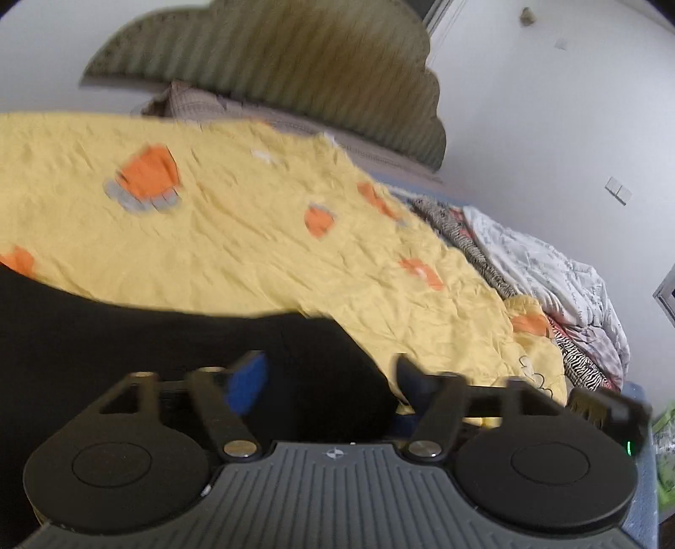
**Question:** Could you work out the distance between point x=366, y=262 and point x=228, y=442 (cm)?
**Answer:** 39.1 cm

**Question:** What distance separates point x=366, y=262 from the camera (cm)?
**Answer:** 43.9 cm

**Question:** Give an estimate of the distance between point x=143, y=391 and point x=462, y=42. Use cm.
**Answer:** 221.1 cm

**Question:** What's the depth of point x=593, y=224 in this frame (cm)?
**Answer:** 128.9 cm

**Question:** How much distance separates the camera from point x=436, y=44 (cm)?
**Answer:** 136.3 cm

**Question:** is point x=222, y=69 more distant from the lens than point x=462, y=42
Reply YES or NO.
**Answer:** NO

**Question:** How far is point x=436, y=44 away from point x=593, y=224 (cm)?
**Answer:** 136.7 cm

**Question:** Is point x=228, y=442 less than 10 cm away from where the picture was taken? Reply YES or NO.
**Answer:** YES

